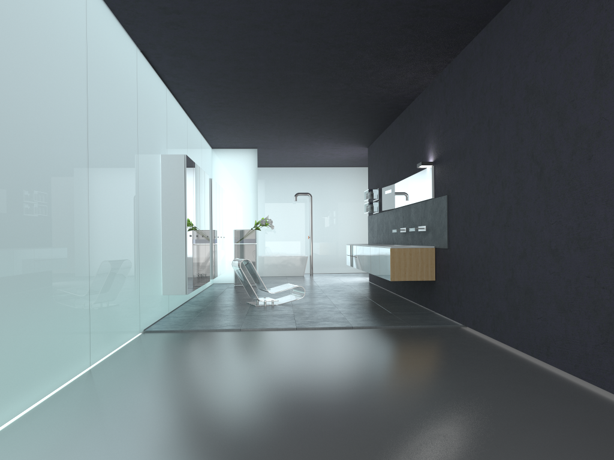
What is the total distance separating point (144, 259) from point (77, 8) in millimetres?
3366

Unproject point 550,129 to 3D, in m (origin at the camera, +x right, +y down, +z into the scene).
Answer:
(2.27, -1.05, 4.96)

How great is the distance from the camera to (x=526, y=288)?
5.47 m

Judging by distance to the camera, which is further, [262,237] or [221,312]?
[262,237]

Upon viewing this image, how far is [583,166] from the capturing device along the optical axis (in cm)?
443

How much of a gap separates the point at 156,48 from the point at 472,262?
199 inches

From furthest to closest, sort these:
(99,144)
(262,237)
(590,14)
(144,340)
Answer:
(262,237), (144,340), (99,144), (590,14)

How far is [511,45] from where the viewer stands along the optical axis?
577cm

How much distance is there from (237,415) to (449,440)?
1.44 m

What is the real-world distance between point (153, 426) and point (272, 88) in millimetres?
6717

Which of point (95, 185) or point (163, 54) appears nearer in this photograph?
point (95, 185)

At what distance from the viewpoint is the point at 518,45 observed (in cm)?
558

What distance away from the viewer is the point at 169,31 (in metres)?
6.53

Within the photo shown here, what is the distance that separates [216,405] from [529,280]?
3.38 m

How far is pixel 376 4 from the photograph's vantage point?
19.1 ft

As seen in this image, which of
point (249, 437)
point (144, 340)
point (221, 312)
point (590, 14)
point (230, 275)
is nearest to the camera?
point (249, 437)

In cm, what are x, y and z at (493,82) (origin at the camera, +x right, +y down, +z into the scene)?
(219, -188, 626)

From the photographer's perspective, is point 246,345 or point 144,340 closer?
point 246,345

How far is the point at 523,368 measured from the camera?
499 cm

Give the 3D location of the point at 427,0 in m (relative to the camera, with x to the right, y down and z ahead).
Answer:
(1.31, -2.61, 5.76)

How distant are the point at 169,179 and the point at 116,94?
7.78 ft

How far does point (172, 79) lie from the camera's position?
8467 mm

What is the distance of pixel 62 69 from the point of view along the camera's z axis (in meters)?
4.56
